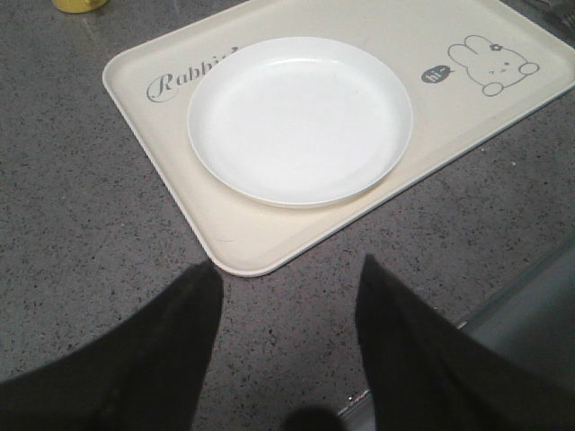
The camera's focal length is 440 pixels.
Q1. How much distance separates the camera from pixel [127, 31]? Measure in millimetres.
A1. 454 millimetres, roughly.

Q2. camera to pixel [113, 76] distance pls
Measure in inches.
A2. Roughly 16.0 inches.

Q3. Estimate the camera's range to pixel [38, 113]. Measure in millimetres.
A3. The camera is 396 millimetres from pixel [38, 113].

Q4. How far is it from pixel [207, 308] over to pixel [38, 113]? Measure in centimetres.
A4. About 36.1 centimetres, straight-line.

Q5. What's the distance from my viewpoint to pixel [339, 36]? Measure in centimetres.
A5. Close to 43.5 centimetres.

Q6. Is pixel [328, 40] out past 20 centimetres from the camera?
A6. yes

